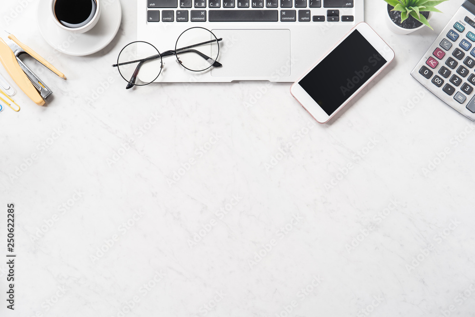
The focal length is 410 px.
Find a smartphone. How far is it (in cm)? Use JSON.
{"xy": [342, 72], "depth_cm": 54.1}
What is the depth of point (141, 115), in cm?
55.2
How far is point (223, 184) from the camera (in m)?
0.550
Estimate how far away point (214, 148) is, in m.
0.551
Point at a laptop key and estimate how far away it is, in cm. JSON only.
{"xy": [243, 15], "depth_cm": 53.8}
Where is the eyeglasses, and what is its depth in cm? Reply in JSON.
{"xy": [185, 52], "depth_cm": 54.1}
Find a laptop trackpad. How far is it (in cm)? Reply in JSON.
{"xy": [253, 52], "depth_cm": 54.2}
